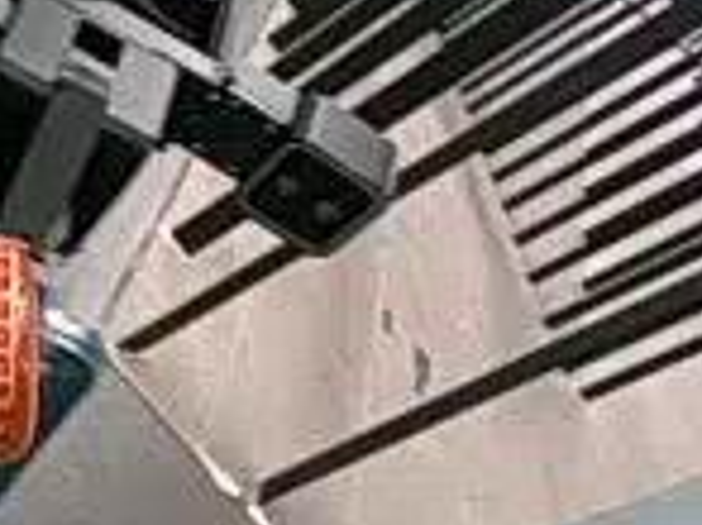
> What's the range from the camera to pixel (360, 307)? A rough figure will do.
207 centimeters
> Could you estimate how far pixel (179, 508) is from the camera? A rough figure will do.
136 centimeters
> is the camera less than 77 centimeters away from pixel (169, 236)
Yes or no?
no
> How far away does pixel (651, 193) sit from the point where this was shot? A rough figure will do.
418 centimeters
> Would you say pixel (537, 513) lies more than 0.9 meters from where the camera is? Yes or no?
yes
